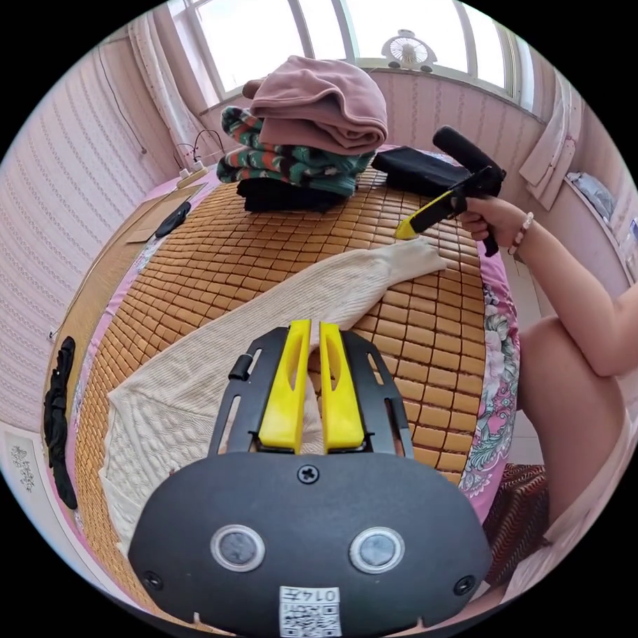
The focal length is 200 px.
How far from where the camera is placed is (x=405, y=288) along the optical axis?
10.12 inches

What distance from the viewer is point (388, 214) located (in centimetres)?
33.7

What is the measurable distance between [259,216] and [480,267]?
0.460 meters

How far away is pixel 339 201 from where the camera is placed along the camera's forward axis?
1.222ft

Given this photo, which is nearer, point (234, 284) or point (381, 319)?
point (381, 319)

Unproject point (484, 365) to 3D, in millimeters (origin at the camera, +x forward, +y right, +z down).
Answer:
(191, 209, 57)

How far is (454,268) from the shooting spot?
10.21 inches

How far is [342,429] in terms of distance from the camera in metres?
0.063

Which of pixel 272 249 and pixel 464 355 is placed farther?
pixel 272 249

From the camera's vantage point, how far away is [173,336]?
290 millimetres

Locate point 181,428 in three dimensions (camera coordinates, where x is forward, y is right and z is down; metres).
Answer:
(0.216, -0.200, 0.159)

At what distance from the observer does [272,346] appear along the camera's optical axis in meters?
0.097

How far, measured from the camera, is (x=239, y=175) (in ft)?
1.071

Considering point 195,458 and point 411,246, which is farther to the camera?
point 411,246

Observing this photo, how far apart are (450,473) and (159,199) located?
1478mm

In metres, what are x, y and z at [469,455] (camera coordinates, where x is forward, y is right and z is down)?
(0.148, 0.171, 0.153)

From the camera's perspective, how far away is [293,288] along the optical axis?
287 millimetres

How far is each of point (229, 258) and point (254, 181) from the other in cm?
17.9

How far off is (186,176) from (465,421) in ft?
4.322

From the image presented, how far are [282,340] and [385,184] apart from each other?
0.483 metres

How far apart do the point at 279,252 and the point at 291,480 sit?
0.339 m
